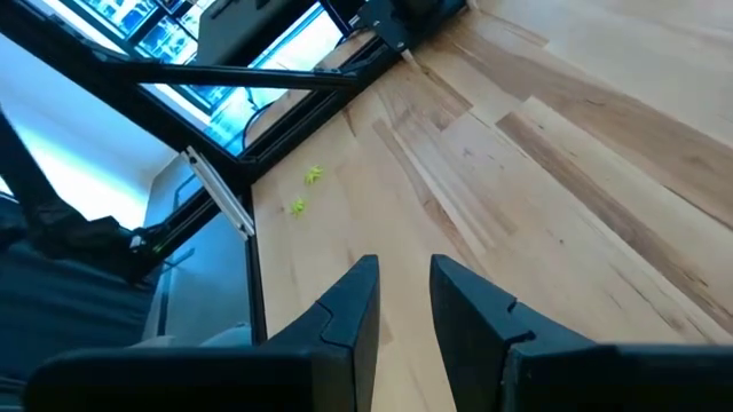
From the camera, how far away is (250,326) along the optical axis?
0.416m

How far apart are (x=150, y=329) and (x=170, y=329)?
22.8 cm

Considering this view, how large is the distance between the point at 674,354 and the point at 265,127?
678 mm

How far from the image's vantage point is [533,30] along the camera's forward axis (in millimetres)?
406

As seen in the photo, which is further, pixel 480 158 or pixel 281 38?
pixel 281 38

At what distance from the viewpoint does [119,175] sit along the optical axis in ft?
10.438

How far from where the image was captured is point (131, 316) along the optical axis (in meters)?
2.076

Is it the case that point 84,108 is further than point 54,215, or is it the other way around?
point 84,108

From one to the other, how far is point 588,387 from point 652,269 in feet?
0.801

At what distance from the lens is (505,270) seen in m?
0.284

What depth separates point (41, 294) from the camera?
5.760 ft

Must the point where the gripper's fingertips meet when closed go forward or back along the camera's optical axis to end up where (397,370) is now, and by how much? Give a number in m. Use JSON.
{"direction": "forward", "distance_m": 0.182}

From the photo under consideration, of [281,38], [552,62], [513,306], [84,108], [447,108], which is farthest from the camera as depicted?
[84,108]

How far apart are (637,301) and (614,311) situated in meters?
0.014

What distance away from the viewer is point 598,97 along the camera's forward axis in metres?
0.316

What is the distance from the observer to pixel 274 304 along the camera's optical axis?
0.414 m

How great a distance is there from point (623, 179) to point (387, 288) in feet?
0.678

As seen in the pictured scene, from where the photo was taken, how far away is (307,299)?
390mm

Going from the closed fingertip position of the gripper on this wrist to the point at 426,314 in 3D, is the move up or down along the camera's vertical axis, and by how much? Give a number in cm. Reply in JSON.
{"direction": "down", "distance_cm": 7.0}

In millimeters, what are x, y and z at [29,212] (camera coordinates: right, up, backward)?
(-495, -10, -527)

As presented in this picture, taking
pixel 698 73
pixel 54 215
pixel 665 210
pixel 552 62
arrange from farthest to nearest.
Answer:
pixel 54 215 → pixel 552 62 → pixel 698 73 → pixel 665 210

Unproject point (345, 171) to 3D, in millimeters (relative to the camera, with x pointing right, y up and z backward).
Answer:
(-36, 44, -470)

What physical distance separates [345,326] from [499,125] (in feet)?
1.116

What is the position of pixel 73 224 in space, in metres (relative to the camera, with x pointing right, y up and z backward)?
(-0.456, -0.029, -0.558)

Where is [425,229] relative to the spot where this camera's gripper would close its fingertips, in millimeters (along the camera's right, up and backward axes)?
(38, -4, -240)

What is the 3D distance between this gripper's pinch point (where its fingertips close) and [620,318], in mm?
191
